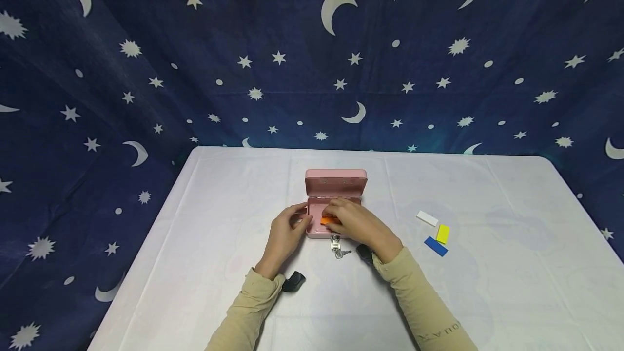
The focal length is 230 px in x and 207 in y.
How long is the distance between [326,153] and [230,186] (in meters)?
0.282

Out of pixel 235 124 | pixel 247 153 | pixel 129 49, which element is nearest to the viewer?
pixel 129 49

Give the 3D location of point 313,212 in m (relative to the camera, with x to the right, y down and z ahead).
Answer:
(0.009, 0.096, 0.537)

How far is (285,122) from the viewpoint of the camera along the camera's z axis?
596mm

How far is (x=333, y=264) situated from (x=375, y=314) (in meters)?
0.120

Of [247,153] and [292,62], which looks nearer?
[292,62]

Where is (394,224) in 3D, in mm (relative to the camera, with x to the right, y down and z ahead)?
(192, 124, 519)

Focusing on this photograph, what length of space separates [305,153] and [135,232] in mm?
456

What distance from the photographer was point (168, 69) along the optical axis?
47.3cm

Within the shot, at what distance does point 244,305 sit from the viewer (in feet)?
1.215

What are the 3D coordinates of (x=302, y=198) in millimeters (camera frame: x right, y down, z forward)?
(-19, 62, 564)

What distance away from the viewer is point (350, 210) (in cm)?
43.1

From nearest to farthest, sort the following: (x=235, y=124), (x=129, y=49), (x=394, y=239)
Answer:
1. (x=394, y=239)
2. (x=129, y=49)
3. (x=235, y=124)

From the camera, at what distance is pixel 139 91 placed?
19.76 inches

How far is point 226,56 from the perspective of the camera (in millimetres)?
454

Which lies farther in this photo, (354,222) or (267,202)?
(267,202)

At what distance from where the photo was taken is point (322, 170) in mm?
464

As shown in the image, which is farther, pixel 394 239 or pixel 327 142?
pixel 327 142

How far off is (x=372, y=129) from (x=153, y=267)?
0.623 metres

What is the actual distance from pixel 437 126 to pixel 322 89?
31.7 cm

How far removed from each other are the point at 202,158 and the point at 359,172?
1.493 feet

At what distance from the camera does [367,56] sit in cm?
45.0

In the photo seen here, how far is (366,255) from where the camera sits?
17.22 inches
